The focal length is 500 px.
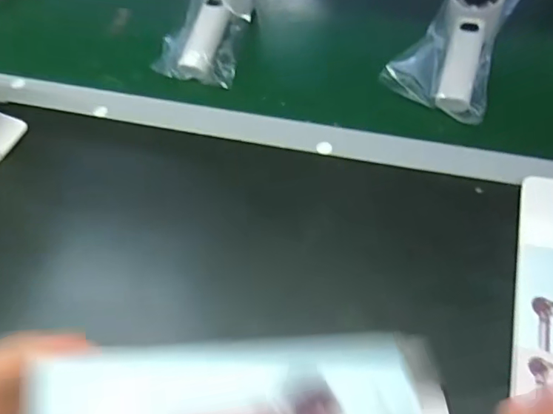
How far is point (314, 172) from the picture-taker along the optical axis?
0.815 m

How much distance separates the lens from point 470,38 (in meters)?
0.531

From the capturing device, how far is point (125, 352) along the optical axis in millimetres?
193

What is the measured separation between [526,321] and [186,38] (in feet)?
1.550

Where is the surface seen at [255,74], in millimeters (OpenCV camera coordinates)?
(-26, -175, 684)

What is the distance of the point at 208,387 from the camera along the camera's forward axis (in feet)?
0.655

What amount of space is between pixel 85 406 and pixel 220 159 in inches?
26.59

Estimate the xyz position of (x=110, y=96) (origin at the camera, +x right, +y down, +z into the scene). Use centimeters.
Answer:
(-18.5, -12.3, 59.3)

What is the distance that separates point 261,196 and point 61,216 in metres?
0.306

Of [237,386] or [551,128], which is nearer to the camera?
[237,386]

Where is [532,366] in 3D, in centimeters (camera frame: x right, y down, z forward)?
(19.2, 12.0, 35.6)

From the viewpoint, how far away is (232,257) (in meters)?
0.854

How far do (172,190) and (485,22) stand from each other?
52.4 centimetres

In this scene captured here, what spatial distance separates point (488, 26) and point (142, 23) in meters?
0.424

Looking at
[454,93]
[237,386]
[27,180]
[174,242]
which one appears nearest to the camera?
[237,386]

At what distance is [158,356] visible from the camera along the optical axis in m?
0.198

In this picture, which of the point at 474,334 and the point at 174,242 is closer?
the point at 474,334

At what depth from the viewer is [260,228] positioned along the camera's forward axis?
0.848 meters

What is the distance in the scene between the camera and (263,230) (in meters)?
0.847

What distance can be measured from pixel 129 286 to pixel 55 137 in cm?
25.4

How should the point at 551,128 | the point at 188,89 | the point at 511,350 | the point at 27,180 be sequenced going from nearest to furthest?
the point at 511,350, the point at 188,89, the point at 27,180, the point at 551,128

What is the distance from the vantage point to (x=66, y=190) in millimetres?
788
